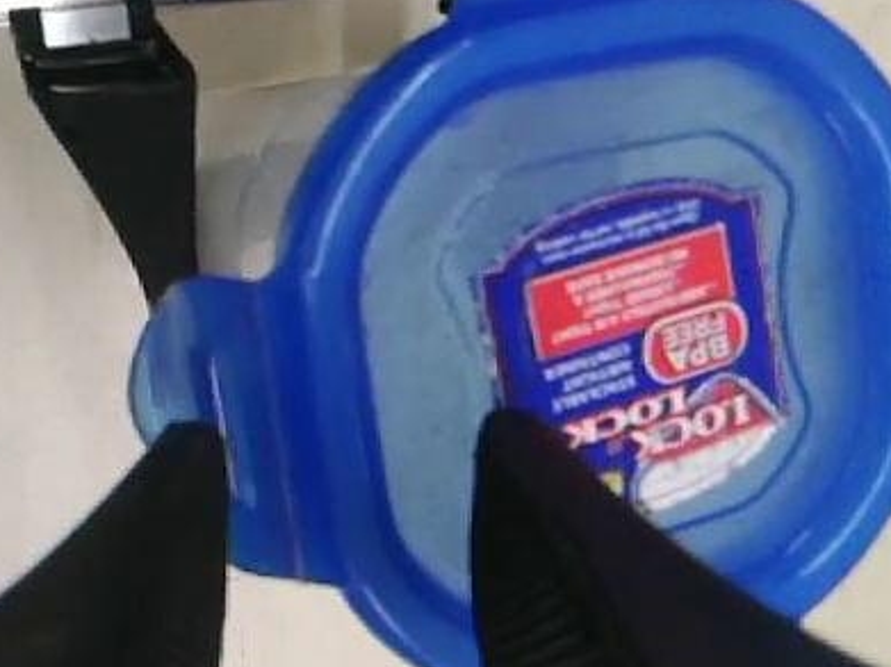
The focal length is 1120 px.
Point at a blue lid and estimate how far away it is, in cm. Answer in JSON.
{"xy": [634, 206], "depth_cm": 13.1}
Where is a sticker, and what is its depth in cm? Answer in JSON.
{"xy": [627, 317], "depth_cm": 13.2}
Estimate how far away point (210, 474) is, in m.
0.103
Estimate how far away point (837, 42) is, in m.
0.134
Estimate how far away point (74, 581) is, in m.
0.082
